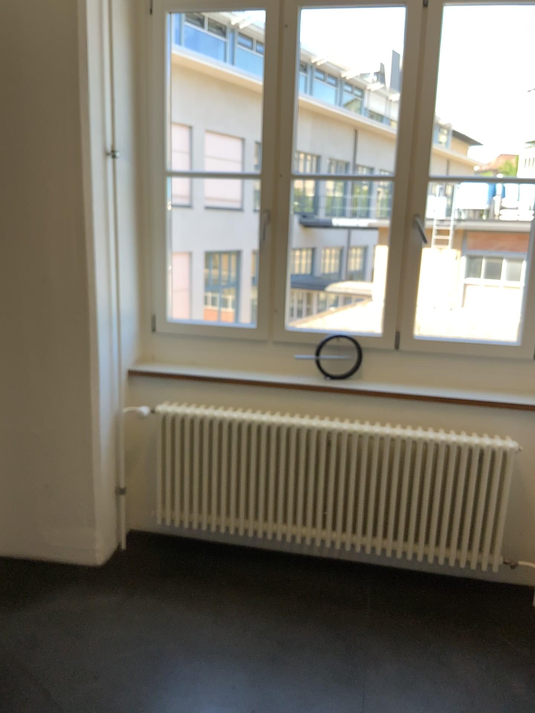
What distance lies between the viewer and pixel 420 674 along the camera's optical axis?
2209mm

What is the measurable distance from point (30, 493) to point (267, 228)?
1.68 m

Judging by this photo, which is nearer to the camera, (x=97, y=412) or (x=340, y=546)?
(x=97, y=412)

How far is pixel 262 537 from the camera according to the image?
2908 millimetres

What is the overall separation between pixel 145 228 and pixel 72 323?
68 centimetres

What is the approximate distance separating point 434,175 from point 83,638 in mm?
2435

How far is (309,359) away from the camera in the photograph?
3.00 meters

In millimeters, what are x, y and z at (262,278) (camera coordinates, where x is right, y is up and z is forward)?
(-22, 345, 2963)

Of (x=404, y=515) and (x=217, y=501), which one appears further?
(x=217, y=501)

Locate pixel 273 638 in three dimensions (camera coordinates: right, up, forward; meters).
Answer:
(0.03, -1.14, 2.37)

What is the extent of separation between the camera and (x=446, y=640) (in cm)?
238

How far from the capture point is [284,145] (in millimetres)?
2799

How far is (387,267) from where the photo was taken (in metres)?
2.84

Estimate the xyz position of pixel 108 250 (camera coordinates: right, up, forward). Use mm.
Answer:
(-692, 430, 2641)

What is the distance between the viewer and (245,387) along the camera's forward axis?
2.93 m

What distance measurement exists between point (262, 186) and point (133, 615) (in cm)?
199

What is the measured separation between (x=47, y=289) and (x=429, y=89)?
1.88m

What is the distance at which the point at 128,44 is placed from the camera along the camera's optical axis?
9.10 feet

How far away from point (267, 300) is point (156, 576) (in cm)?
140

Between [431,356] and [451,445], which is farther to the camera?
[431,356]

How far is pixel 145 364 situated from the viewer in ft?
10.3
